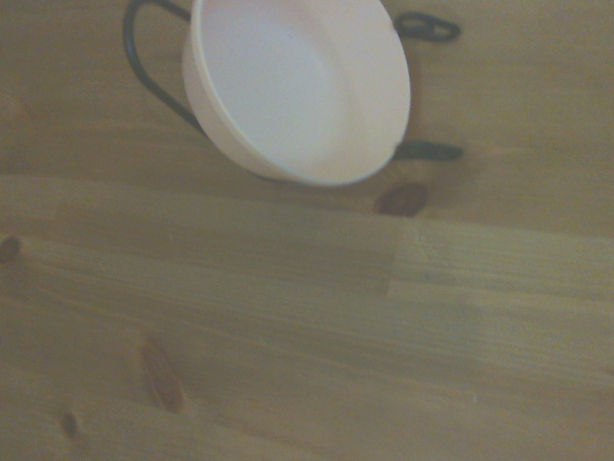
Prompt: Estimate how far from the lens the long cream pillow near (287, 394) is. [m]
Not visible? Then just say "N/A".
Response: N/A

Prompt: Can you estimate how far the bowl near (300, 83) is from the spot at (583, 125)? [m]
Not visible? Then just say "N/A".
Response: 0.14m

